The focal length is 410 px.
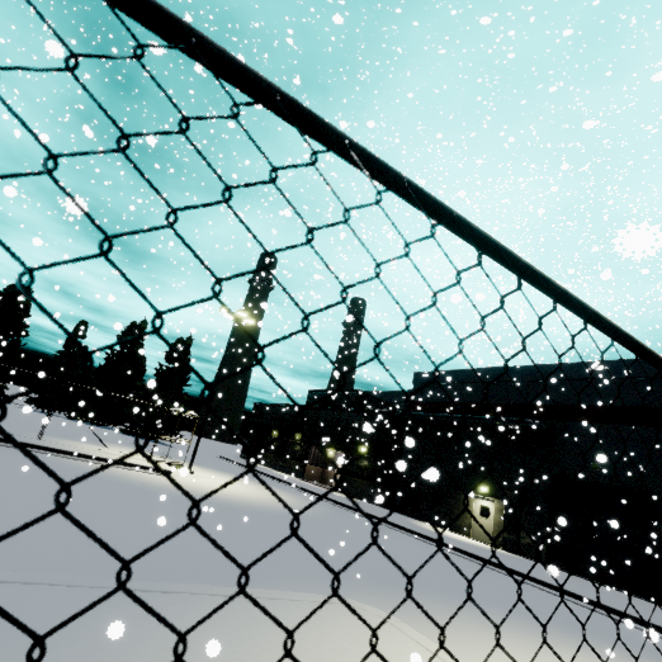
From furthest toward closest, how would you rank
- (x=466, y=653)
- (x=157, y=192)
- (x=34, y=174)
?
(x=466, y=653)
(x=157, y=192)
(x=34, y=174)

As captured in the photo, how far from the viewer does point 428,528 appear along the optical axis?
2507 centimetres

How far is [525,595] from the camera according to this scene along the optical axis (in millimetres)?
14218

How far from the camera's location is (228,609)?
604 centimetres

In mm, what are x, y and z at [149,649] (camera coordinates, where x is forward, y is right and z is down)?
(4450, -1973, 3420)

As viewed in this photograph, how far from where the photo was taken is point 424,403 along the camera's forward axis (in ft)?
110

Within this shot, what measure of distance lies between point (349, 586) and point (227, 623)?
5045 mm

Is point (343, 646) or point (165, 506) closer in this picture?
point (343, 646)

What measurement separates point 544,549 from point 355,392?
25.0 meters

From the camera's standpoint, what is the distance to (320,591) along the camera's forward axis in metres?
8.90

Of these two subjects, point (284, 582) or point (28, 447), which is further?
point (28, 447)

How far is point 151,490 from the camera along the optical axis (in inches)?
611

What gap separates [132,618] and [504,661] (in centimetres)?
662

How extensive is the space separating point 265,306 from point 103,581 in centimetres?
578

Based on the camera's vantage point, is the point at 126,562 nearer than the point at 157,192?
Yes

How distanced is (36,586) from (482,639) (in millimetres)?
8150

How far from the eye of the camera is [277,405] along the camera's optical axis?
53.7m

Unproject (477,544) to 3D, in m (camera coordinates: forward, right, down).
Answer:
(23.04, 7.86, 11.49)

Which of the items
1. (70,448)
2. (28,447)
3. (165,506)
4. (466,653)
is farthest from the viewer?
(70,448)

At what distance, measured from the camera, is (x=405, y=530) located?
2236 cm

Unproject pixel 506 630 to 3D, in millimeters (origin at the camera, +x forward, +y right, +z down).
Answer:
(9689, 3912, 6702)

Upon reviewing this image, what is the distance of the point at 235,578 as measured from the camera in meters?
8.27

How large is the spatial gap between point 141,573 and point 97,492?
6.82 metres
